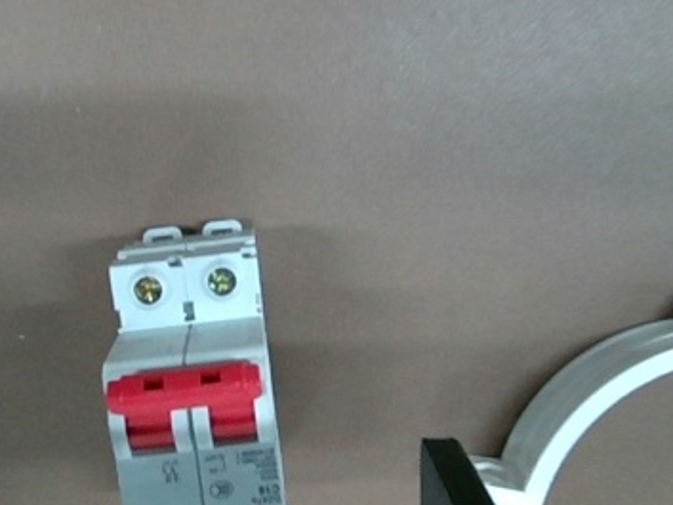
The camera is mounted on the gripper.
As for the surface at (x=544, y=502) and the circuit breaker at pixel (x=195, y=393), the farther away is the surface at (x=544, y=502).
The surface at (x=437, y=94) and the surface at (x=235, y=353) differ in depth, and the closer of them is the surface at (x=235, y=353).
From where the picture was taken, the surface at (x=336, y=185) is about 21.2 centimetres away.
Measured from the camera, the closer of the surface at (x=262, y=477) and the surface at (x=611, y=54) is the surface at (x=262, y=477).
